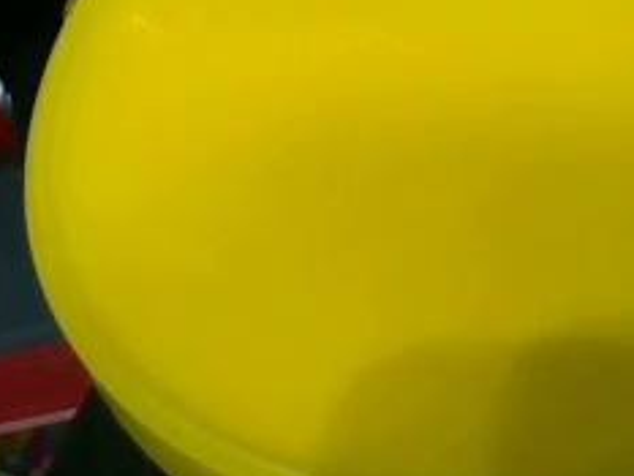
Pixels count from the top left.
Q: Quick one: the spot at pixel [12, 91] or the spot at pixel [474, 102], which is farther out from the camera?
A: The spot at pixel [12, 91].
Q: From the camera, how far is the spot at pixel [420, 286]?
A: 65 mm.
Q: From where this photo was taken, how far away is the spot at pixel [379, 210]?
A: 67 mm.
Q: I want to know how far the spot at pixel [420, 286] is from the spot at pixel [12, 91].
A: 562 mm.
